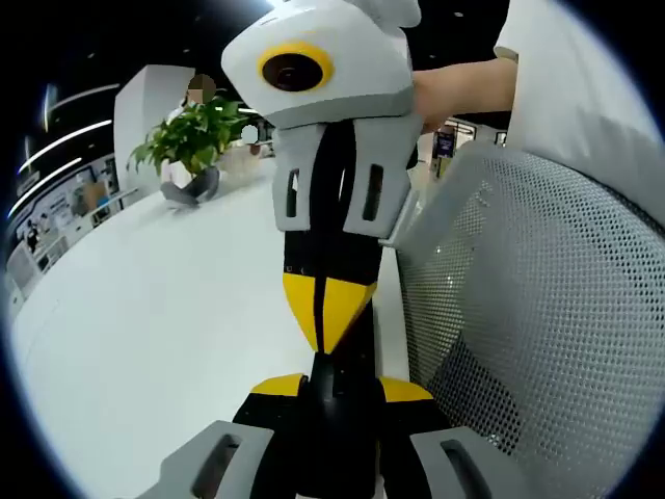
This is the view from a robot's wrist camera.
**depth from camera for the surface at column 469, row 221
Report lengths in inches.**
6.9 inches

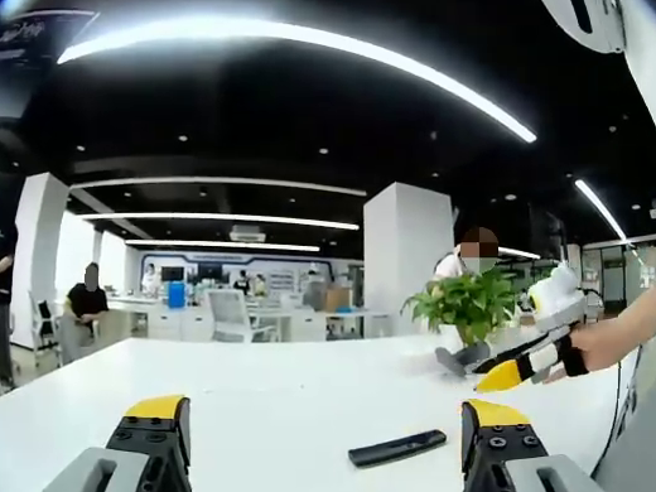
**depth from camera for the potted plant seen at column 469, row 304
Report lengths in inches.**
26.5 inches

